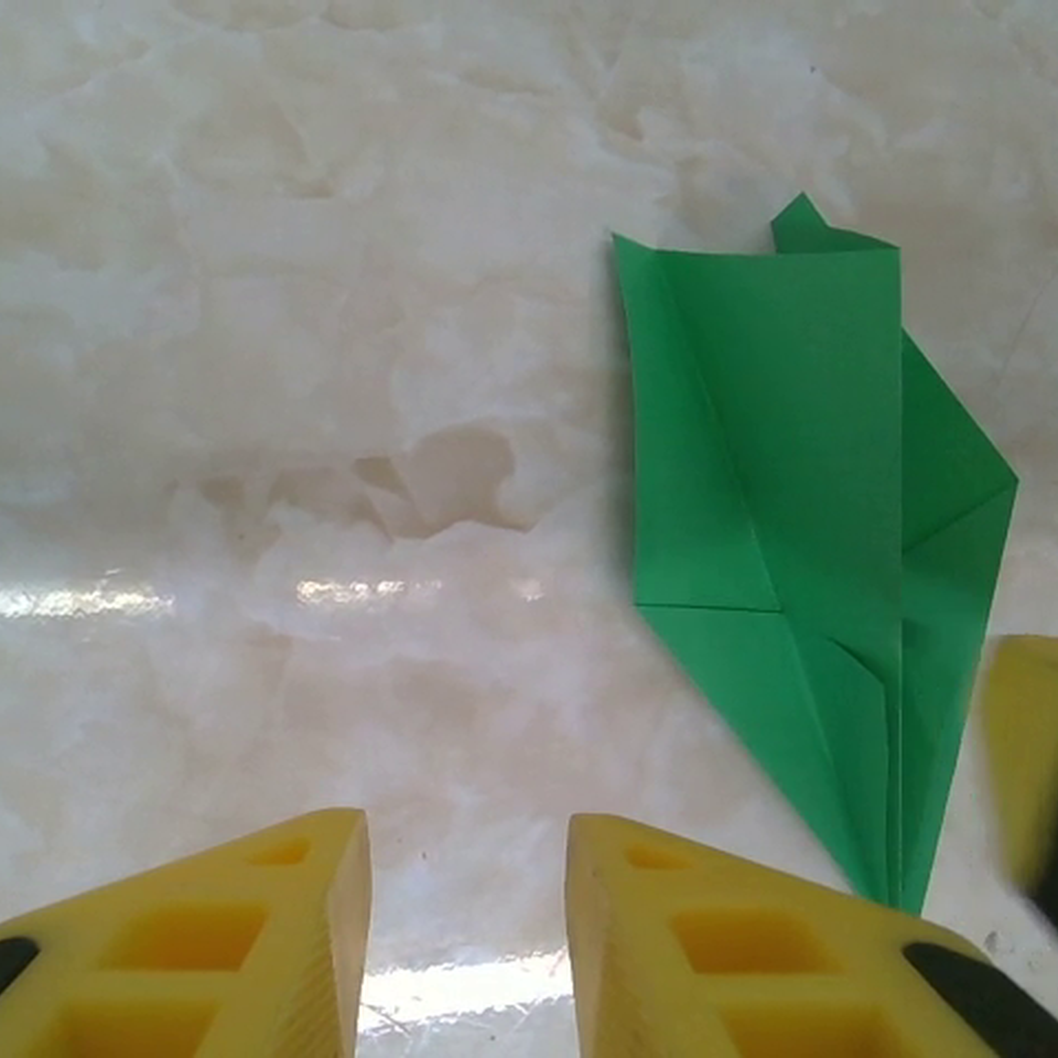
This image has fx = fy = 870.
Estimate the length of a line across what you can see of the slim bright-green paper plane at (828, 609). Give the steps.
Actual size: about 18.6 cm
Opposite edges: (805, 199), (844, 870)
Size in the image = sqrt((844 - 805)^2 + (870 - 199)^2) = 672 px
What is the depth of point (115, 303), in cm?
19.6
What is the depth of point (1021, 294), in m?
0.26
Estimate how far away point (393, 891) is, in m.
0.21
